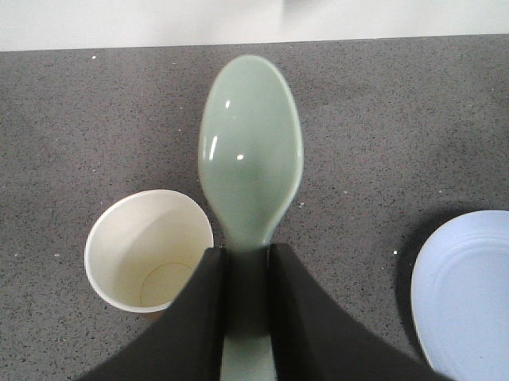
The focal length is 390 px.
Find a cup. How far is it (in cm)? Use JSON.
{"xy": [145, 246], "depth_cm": 33.3}
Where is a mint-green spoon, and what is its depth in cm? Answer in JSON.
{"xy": [250, 160], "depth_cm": 12.5}
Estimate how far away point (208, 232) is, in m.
0.28
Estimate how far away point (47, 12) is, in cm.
50.1
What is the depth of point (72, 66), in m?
0.53
